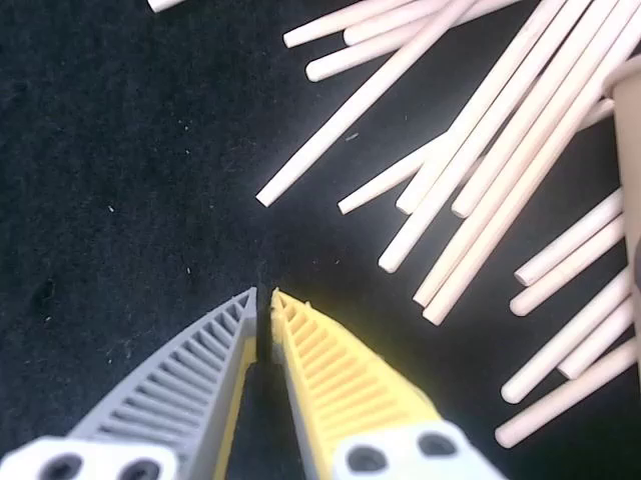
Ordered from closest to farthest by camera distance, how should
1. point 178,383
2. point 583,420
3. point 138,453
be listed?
point 138,453 < point 178,383 < point 583,420

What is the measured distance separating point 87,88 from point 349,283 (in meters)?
0.104

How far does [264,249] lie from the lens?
0.460 feet

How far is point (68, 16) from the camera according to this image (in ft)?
0.491

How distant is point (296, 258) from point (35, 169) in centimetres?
8.8

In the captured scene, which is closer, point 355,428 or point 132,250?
point 355,428

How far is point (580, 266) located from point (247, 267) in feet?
0.323

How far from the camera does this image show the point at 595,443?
13.0 centimetres

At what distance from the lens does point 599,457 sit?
0.130 m

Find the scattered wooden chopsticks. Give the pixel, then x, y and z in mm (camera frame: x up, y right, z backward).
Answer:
[481,150], at (25, 51, -137)

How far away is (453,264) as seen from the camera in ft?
0.445

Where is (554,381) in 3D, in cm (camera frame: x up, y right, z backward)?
(-4.3, 7.1, -13.3)

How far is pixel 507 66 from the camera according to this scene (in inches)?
5.47

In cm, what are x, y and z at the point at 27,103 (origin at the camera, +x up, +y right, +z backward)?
(4.2, -9.1, -14.7)

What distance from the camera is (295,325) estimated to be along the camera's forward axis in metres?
0.115

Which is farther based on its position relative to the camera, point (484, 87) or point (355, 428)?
point (484, 87)

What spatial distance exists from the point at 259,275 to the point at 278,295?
1.1 centimetres

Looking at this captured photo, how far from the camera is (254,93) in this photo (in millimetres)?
145
